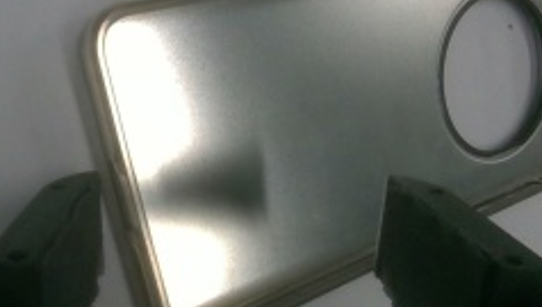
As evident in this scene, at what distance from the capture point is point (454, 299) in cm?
7.7

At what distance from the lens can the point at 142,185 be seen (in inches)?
4.26

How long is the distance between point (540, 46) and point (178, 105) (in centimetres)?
13.7

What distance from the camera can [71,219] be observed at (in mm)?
71

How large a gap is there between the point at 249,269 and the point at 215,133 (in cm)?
3.6

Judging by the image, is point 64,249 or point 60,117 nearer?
point 64,249

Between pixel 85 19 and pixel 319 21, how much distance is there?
0.061 metres

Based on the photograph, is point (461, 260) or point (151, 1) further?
point (151, 1)

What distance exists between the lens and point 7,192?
0.094m

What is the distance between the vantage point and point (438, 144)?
0.528 feet

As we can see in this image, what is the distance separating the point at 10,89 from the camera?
9.3cm

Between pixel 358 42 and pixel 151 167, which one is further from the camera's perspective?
pixel 358 42

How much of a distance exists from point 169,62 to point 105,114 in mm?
19

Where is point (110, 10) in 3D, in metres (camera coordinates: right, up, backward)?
(-0.034, 0.030, -0.101)

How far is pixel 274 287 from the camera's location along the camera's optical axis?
131 millimetres

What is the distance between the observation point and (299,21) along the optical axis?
0.130 metres

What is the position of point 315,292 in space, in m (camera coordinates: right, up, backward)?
(0.011, -0.038, -0.135)

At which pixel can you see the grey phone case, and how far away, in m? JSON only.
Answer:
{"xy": [331, 128], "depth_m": 0.138}
